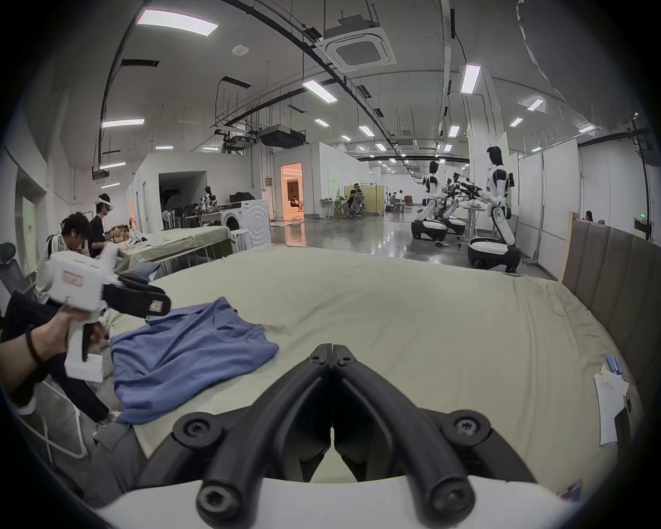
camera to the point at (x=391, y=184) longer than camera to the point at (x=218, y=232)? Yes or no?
Yes
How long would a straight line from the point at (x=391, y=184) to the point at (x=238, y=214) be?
7.03 meters
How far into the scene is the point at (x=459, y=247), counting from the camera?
3.05 meters
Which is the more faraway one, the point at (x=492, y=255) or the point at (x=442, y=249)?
The point at (x=442, y=249)
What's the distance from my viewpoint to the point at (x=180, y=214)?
5.32 meters
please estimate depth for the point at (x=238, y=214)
2.58 meters
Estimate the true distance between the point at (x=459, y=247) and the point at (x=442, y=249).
0.47 meters
